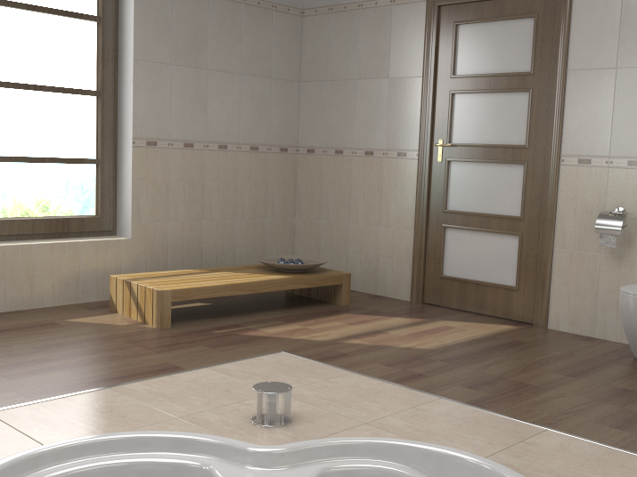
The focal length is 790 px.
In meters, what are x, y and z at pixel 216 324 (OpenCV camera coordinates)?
(-0.60, 0.50, 4.62)

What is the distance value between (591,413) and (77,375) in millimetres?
2195

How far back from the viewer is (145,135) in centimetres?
531

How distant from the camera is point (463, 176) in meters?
5.27

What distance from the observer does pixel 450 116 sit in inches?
208

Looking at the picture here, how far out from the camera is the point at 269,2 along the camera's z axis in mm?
5958

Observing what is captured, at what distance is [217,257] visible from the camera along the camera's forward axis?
5.85 metres

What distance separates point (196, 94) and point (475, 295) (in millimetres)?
2377

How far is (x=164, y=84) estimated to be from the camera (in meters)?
5.38

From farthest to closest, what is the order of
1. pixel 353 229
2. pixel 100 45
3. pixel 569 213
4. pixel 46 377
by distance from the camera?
pixel 353 229 → pixel 100 45 → pixel 569 213 → pixel 46 377

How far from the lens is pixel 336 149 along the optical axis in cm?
603

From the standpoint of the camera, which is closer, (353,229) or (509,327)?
(509,327)

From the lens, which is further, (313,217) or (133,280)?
(313,217)

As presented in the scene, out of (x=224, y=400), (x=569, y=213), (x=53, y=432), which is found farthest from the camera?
(x=569, y=213)

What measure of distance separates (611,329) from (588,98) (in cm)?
136

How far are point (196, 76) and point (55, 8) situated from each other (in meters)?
1.02

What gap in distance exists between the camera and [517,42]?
4941 millimetres

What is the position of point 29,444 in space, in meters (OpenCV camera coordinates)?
(-0.97, 0.69, 2.67)

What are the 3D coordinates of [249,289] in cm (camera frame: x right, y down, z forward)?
(-42, 31, 482)

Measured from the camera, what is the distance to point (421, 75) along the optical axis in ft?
17.8

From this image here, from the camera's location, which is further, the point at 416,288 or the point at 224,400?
the point at 416,288

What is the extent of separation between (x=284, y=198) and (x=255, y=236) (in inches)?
16.3

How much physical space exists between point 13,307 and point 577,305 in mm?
3385
